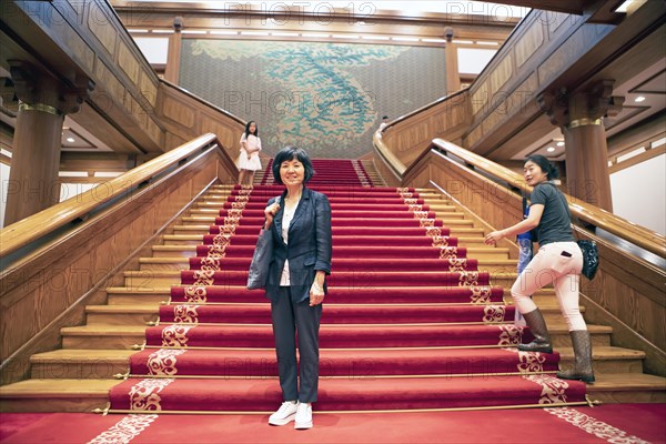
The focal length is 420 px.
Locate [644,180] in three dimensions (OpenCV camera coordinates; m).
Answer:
(6.09, -0.81, 8.17)

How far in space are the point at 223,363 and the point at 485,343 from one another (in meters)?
1.74

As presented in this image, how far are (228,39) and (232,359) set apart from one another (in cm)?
1185

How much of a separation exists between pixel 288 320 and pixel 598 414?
171cm

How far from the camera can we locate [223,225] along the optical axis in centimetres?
466

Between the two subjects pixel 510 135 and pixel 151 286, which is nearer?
pixel 151 286

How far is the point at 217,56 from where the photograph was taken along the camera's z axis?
1223cm

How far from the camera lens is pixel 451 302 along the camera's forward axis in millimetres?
3322

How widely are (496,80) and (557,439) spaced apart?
7.98 meters

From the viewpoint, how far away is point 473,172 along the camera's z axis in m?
5.23

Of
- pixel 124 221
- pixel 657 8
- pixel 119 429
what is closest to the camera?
pixel 119 429

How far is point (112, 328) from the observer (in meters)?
2.84

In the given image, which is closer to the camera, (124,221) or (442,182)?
(124,221)

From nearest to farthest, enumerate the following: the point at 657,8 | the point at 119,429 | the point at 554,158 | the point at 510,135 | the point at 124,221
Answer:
1. the point at 119,429
2. the point at 124,221
3. the point at 657,8
4. the point at 510,135
5. the point at 554,158

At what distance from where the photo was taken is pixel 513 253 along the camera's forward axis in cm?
411

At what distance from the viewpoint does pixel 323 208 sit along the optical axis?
2178mm

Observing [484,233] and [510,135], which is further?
[510,135]

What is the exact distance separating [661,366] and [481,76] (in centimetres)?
814

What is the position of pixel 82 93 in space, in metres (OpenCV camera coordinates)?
(-3.64, -1.87, 6.08)

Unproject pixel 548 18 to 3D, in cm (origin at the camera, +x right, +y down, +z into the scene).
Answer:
(332, -314, 643)

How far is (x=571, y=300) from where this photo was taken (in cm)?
241

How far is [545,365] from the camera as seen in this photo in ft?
8.61

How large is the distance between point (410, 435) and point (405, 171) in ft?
20.7
